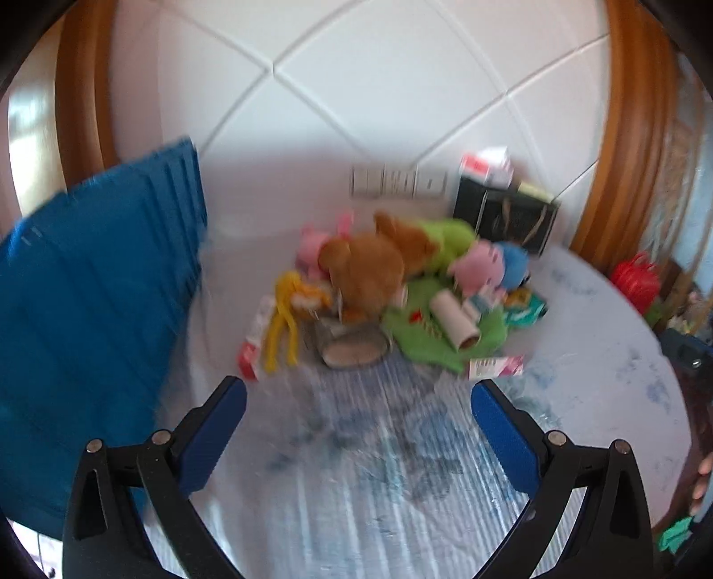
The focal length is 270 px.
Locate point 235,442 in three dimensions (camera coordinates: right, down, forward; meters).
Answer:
(-0.156, 0.182, 0.295)

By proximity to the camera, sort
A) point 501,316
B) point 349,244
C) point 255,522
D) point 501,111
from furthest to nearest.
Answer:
point 501,111 > point 501,316 > point 349,244 > point 255,522

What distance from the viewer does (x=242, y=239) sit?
68.5 cm

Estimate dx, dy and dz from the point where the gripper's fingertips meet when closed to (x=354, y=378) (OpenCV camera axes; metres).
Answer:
(-0.002, 0.077, 0.256)

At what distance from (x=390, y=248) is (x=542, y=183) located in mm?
722

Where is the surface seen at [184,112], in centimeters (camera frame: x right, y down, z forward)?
(-41.5, -45.5, 44.4)

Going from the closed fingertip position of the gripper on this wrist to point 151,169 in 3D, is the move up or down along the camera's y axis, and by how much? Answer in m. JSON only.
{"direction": "up", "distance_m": 0.206}

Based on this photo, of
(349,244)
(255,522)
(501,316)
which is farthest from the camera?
(501,316)

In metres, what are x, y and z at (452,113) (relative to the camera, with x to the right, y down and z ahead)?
(0.245, -0.480, 0.549)

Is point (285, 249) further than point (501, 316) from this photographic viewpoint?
Yes

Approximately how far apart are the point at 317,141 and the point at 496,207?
456 millimetres

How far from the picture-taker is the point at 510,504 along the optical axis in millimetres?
232

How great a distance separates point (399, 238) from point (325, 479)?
34.7 cm

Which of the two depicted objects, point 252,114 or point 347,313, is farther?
point 252,114

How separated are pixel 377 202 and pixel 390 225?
0.323 meters

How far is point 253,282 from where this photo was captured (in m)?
0.543

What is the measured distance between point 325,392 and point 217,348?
0.200 m

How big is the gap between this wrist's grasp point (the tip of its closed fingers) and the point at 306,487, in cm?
23.2

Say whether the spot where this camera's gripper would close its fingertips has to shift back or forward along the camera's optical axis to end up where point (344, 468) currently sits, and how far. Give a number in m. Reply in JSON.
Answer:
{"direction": "forward", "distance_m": 0.154}

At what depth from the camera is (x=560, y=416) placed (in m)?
0.319

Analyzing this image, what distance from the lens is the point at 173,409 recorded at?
31.6 centimetres

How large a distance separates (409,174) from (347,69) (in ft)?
1.053

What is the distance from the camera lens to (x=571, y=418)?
12.30 inches

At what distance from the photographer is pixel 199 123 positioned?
1.555ft

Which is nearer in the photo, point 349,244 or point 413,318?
point 349,244

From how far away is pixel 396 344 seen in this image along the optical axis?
437 millimetres

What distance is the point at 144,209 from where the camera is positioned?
23.7cm
